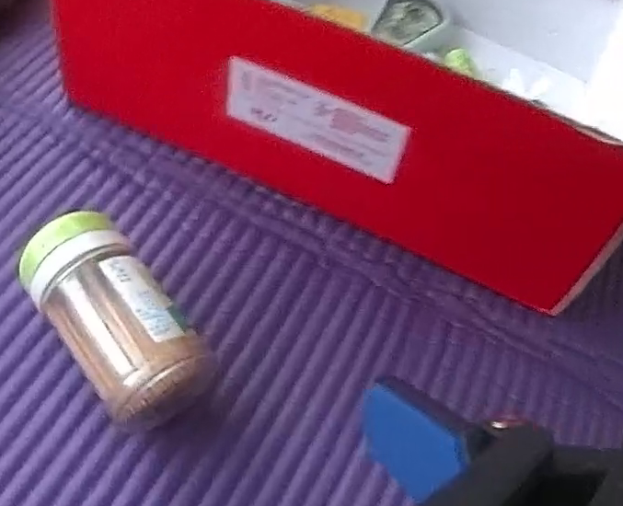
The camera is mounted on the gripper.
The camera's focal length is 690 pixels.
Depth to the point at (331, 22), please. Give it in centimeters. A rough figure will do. 24 cm
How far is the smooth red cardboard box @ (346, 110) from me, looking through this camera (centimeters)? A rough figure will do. 28 cm
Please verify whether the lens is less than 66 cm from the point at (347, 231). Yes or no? Yes
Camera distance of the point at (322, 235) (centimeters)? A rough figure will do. 33 cm
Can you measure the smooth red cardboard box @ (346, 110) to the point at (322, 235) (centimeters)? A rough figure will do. 7 cm
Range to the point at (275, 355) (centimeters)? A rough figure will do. 28 cm
